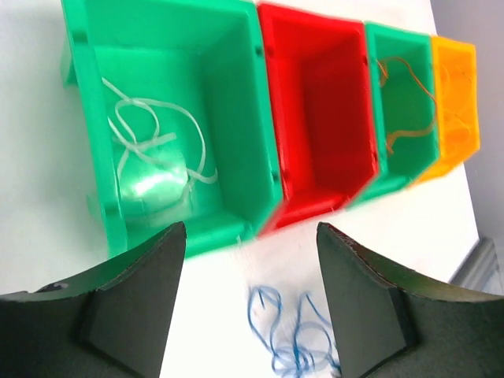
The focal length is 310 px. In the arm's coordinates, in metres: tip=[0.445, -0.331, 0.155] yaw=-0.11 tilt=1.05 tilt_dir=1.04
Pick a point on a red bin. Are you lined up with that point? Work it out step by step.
Red bin: pixel (316, 53)
Spot straight below the gripper: (162, 218)
Error right in the image ≈ 0.139 m
Error up in the image ≈ 0.160 m
Image right, in the arm's axes = (cos(yaw), sin(yaw)) = (cos(-0.11), sin(-0.11)) = (0.994, -0.110)
Image up, in the arm's axes = (-sin(yaw), cos(yaw)) = (0.110, 0.994)
Move = error right * image right + error up * image up = 0.139 * (0.994, -0.110) + 0.160 * (0.110, 0.994) = (0.156, 0.144) m
Target = tip + move = (0.445, -0.331) + (0.156, 0.144) = (0.601, -0.187) m
Distance to move = sqrt(0.156^2 + 0.144^2) = 0.212 m
Lined up (within 0.02 m)? 0.212 >= 0.02, so no
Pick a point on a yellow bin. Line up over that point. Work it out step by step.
Yellow bin: pixel (453, 58)
Spot straight below the gripper: (162, 218)
Error right in the image ≈ 0.365 m
Error up in the image ≈ 0.203 m
Image right, in the arm's axes = (cos(yaw), sin(yaw)) = (cos(-0.11), sin(-0.11)) = (0.994, -0.110)
Image up, in the arm's axes = (-sin(yaw), cos(yaw)) = (0.110, 0.994)
Move = error right * image right + error up * image up = 0.365 * (0.994, -0.110) + 0.203 * (0.110, 0.994) = (0.385, 0.162) m
Target = tip + move = (0.445, -0.331) + (0.385, 0.162) = (0.830, -0.169) m
Distance to move = sqrt(0.385^2 + 0.162^2) = 0.418 m
Lined up before moving (within 0.02 m)? 0.418 >= 0.02, so no
